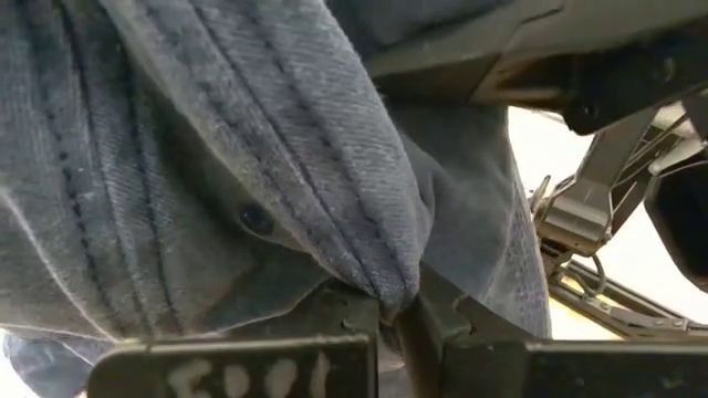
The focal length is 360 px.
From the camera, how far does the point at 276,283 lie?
9.6 centimetres

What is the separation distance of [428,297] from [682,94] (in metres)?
0.074

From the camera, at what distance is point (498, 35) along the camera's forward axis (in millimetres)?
87

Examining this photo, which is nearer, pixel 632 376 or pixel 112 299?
pixel 632 376

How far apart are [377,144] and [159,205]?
0.177 ft

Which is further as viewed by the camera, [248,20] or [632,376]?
[248,20]

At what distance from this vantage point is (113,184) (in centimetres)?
8.0

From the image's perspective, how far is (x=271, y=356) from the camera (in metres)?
0.035

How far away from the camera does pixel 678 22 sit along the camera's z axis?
0.076m

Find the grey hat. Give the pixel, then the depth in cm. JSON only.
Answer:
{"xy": [254, 166], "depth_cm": 7.1}

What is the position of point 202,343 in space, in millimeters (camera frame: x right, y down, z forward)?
(-15, 14, 36)

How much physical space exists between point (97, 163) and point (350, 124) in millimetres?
57

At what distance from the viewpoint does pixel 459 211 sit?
0.107m

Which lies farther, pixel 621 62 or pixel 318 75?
pixel 621 62

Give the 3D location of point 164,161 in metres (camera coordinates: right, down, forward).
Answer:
(-0.046, -0.010, 0.085)

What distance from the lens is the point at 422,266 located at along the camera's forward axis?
0.091m

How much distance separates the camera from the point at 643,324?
499mm

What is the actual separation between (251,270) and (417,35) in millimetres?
76
